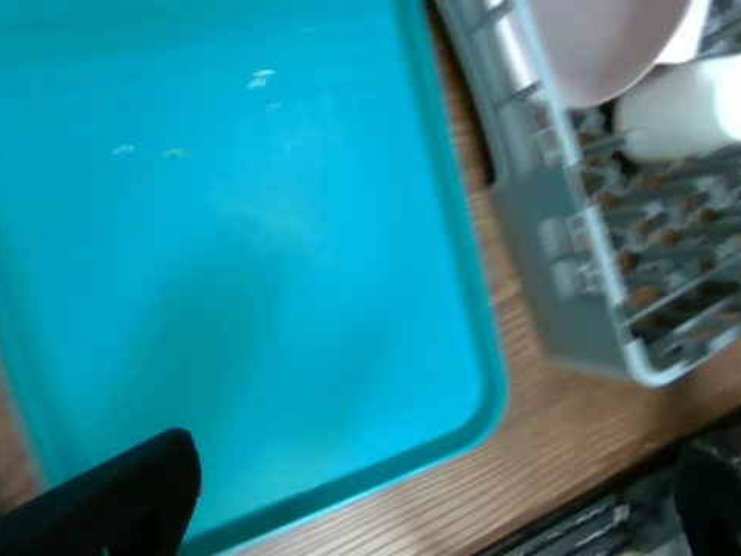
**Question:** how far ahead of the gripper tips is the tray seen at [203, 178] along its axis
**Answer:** The tray seen at [203, 178]: 250 mm.

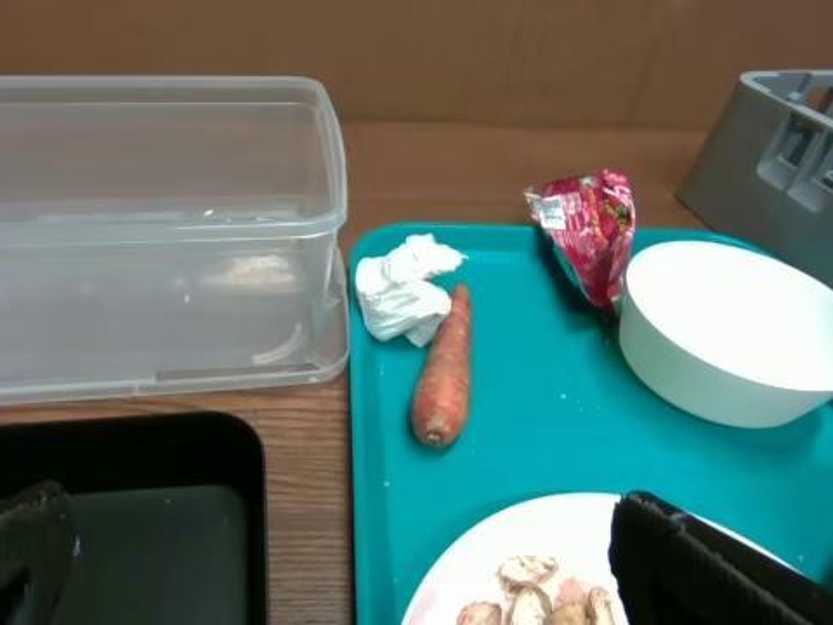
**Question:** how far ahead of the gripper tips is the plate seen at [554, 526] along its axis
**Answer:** The plate seen at [554, 526]: 101 mm.

